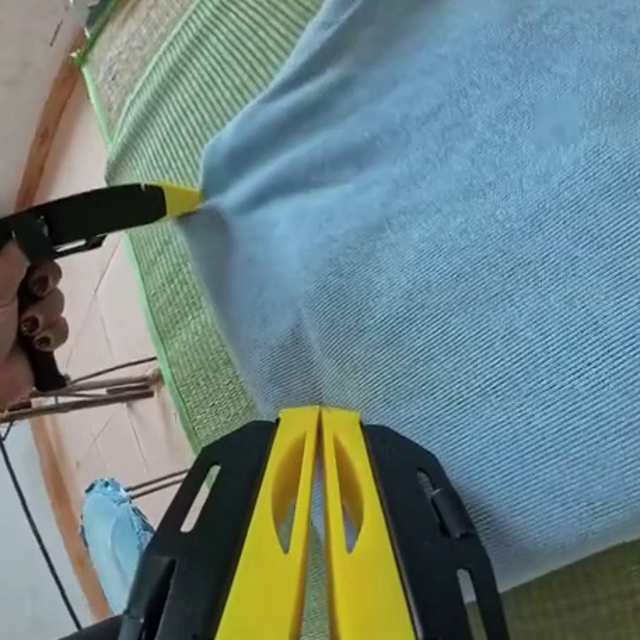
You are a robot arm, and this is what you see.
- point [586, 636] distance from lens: 11 cm
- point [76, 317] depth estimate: 205 cm
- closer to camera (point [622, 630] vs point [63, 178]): point [622, 630]
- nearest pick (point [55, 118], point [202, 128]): point [202, 128]
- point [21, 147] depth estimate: 248 cm
